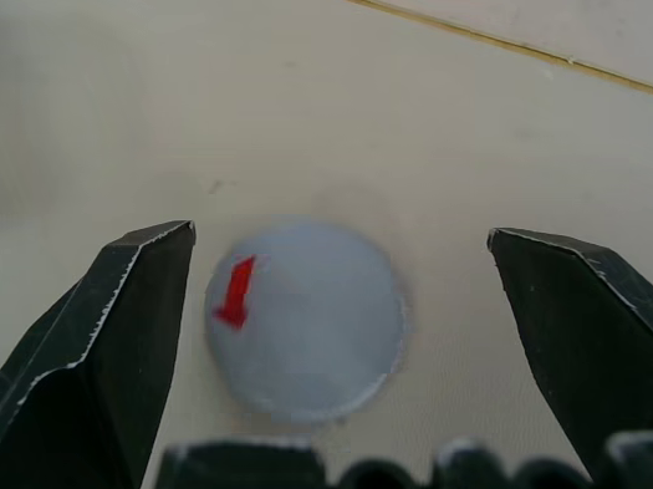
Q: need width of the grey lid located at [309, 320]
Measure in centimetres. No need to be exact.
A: Looks like 5 centimetres.
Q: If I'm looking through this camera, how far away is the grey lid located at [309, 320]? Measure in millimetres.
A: About 125 millimetres from the camera.
